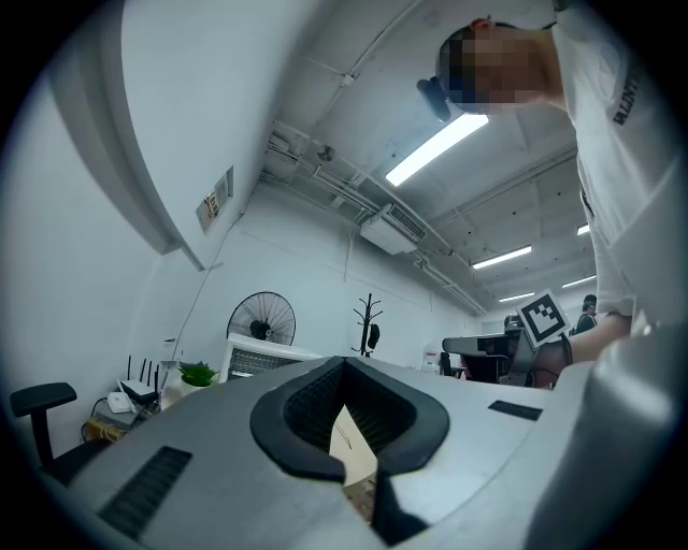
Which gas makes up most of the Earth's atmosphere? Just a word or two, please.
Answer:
Nitrogen
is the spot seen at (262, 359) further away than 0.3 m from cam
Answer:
Yes.
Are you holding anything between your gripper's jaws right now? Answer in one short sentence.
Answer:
No, I can't see any object held between the jaws.
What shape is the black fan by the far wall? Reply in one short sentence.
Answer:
The fan is round.
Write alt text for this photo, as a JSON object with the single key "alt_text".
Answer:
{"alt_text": "Fisheye view from a gripper in a white-walled room, with ceiling lights overhead and a person in a white shirt whose face is blurred out."}
